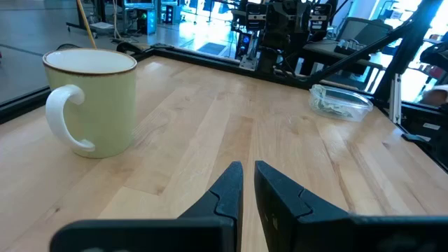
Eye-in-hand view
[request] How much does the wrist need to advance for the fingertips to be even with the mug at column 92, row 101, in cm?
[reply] roughly 15.0 cm
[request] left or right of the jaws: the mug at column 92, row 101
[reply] left
